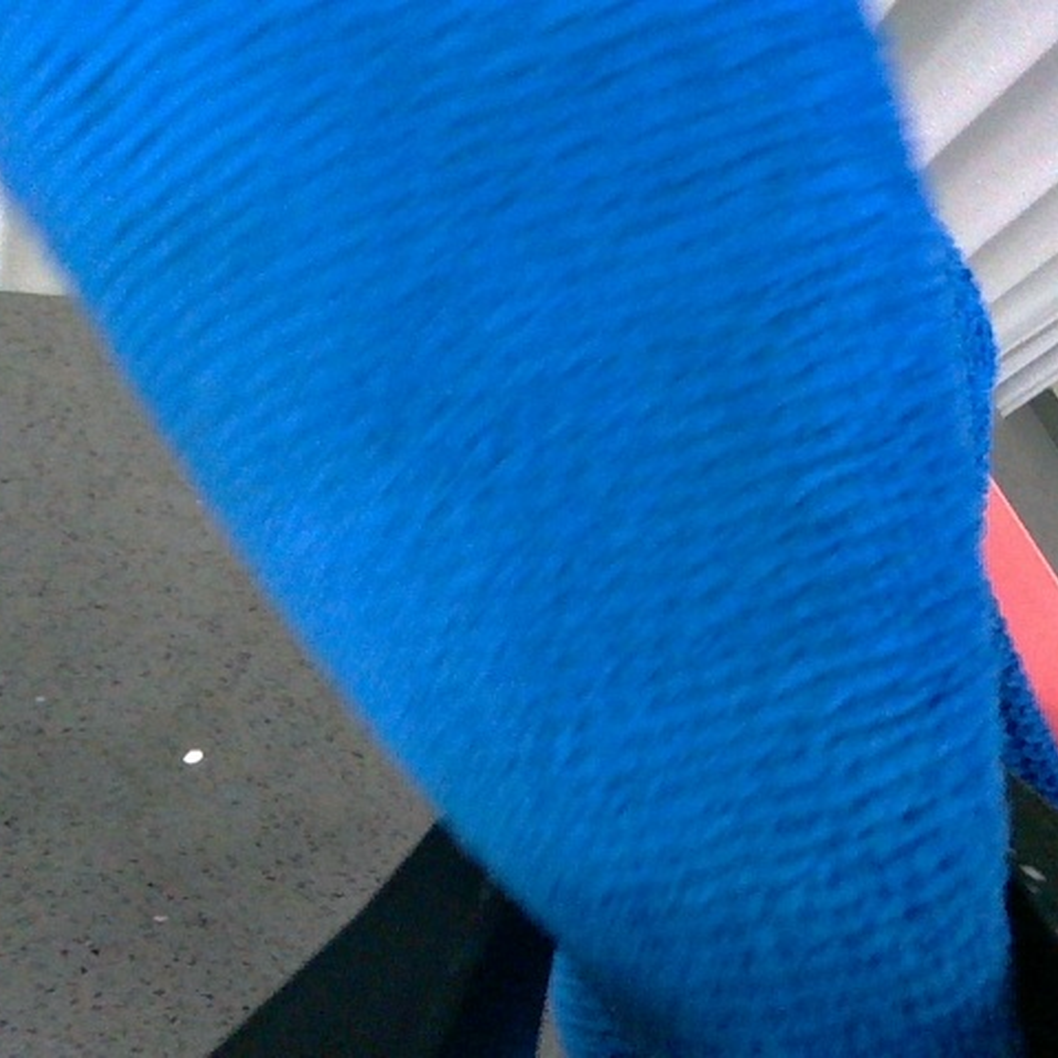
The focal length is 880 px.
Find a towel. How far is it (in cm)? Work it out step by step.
Pixel: (594, 486)
Edge pixels: (301, 636), (941, 225)
Size in the image = sqrt((941 - 301)**2 + (636 - 225)**2) = 761 px
Real size ~ 5.7 cm
Distance from the camera = focal length * real size / size in the image = 880 * 5.7 / 761 = 6.6 cm
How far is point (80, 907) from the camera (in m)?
0.30
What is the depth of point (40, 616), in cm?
34.2
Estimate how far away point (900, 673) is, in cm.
6.2
